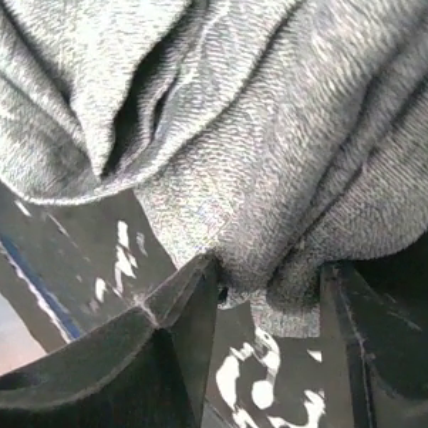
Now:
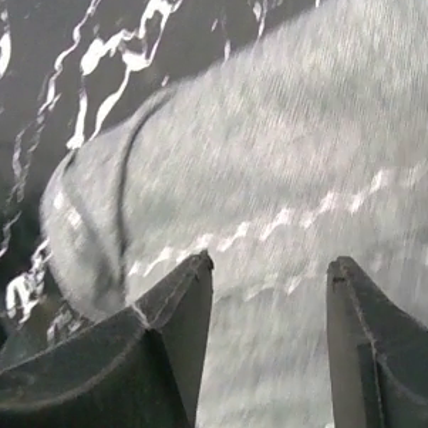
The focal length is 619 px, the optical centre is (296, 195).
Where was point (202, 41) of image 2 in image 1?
out of view
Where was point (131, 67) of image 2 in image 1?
out of view
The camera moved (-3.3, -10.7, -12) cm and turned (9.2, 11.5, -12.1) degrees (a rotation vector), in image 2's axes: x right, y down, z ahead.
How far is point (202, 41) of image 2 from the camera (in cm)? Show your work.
Same point in image 1: out of view, so can't triangulate
Estimated depth ≈ 27.5 cm
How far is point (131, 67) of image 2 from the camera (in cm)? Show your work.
Same point in image 1: out of view, so can't triangulate
Estimated depth ≈ 30.4 cm
